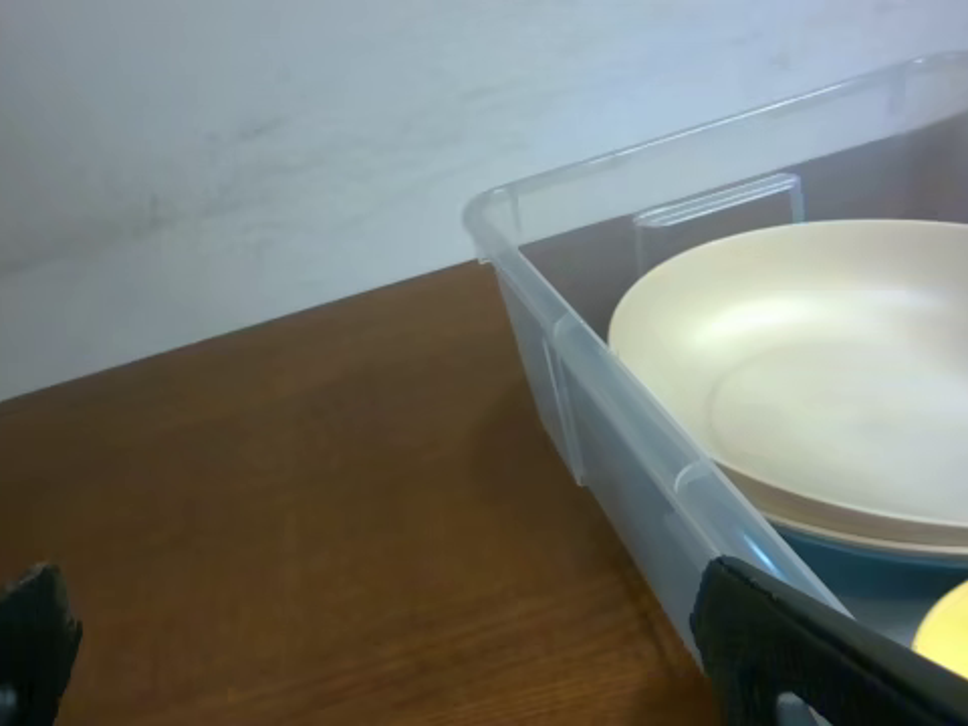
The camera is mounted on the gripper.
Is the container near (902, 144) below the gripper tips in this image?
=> No.
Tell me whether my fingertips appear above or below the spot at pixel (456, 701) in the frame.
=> The fingertips appear above the spot at pixel (456, 701) in the frame.
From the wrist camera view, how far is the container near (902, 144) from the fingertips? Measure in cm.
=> About 41.1 centimeters straight-line.
